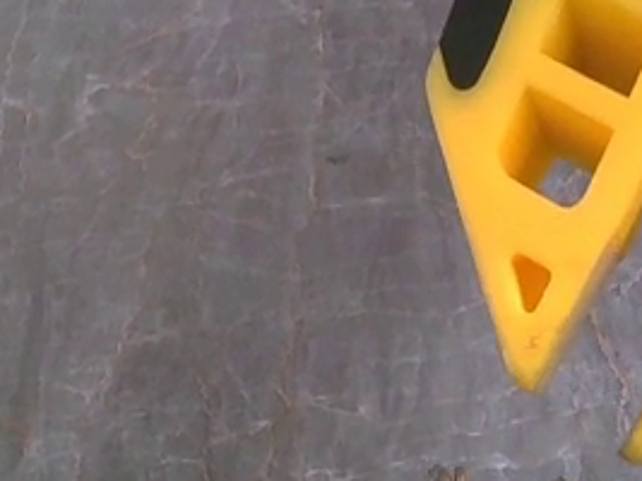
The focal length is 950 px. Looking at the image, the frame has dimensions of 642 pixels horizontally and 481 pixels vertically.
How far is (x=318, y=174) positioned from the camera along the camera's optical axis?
347mm

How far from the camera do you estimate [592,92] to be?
9.5cm

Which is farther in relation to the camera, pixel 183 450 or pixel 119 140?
pixel 119 140

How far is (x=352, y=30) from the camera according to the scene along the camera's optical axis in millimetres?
382

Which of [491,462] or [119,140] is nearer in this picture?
[491,462]

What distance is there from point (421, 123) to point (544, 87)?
25.8 centimetres

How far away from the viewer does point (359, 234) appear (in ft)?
1.09

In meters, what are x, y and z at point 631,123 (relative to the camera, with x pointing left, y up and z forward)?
(-0.032, 0.012, 0.093)

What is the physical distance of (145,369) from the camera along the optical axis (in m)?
0.31

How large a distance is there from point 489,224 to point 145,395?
0.23 m

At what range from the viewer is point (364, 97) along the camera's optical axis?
36.3 cm

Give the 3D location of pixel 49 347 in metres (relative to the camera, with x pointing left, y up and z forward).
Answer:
(0.088, -0.035, 0.322)

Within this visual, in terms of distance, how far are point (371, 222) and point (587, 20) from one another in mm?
236

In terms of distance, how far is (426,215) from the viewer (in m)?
0.33

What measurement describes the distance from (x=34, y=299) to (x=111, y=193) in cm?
4.7

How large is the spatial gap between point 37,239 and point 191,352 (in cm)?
7.4

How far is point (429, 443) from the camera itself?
288 mm

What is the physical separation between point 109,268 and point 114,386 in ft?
0.15

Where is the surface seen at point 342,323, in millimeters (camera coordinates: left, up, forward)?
(-8, -27, 314)

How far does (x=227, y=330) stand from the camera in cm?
31.7
